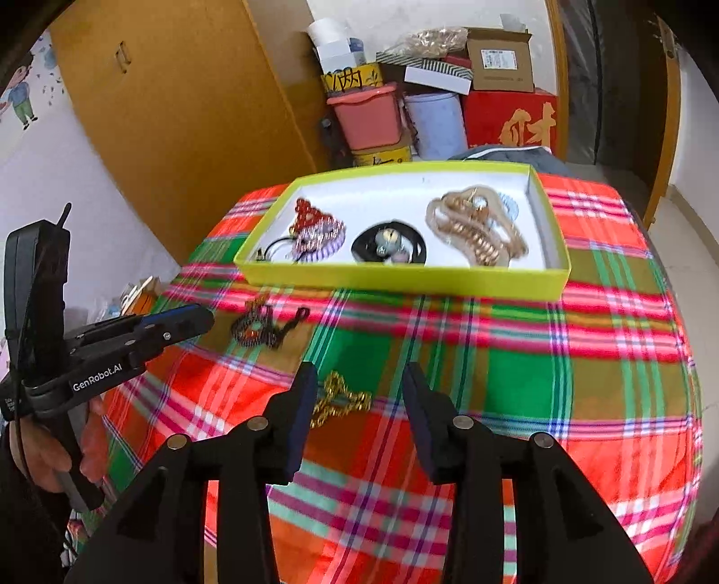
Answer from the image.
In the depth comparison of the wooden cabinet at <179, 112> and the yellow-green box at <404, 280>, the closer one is the yellow-green box.
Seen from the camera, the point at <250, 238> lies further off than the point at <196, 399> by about 6.9 cm.
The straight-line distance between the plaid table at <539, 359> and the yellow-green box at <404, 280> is 10.8 cm.
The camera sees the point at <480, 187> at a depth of 18.7 cm.
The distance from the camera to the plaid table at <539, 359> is 14.4 cm.
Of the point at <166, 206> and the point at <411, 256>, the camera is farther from the point at <166, 206>.
